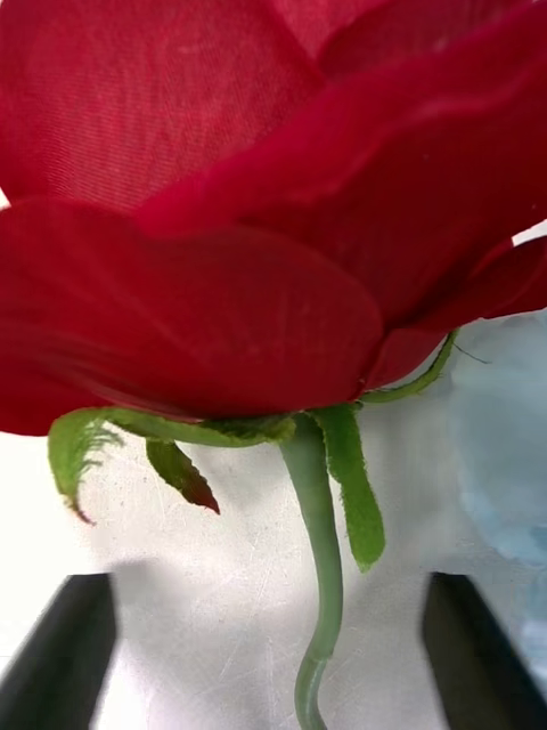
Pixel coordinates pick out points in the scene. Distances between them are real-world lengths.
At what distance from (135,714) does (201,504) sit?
0.200 feet

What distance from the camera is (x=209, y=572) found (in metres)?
0.111

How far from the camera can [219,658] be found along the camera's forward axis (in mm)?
113

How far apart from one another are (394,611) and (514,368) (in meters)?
0.068

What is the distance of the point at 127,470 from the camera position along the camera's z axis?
0.109m

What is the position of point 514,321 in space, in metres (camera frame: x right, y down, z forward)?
(0.058, -0.011, 0.107)

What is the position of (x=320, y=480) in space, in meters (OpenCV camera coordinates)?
(0.012, 0.028, 0.110)

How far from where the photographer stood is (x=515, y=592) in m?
0.112

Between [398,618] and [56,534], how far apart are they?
0.088 metres

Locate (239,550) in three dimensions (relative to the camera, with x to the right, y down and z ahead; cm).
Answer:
(-0.8, 4.6, 11.1)

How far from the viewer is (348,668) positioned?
4.48 inches

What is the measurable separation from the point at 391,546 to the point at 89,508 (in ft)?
0.247

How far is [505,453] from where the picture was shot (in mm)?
110

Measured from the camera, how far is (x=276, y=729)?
11.5 cm

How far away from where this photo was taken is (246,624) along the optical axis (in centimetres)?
11.2

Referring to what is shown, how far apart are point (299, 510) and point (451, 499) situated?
3.8 cm

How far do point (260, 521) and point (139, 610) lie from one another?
3.8cm

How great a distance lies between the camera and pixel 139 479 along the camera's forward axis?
109 millimetres
